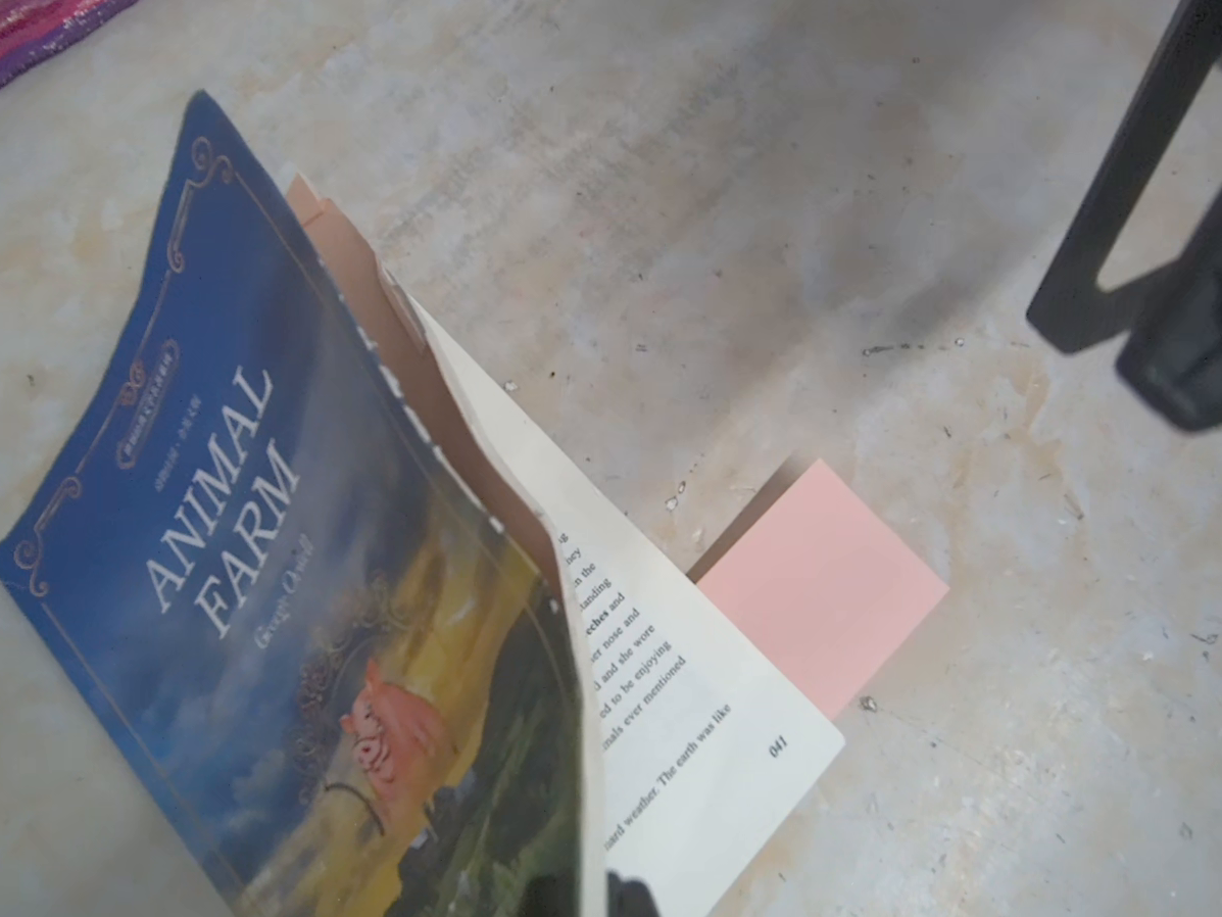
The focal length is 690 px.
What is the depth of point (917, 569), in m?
0.20
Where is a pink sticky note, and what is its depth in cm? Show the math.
Position in the image: (818, 584)
Edge pixels: (762, 652), (887, 527)
Size in the image = √((887 − 762)² + (652 − 527)²) = 177 px
Real size ≈ 5.2 cm
Depth = focal length × real size ÷ size in the image = 690 × 5.2 ÷ 177 = 20.3 cm
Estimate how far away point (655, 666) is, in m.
0.19
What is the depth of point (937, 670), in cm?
19.2
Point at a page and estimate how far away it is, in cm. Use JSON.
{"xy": [716, 741], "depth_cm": 18.6}
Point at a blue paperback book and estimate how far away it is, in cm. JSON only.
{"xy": [300, 627], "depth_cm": 16.3}
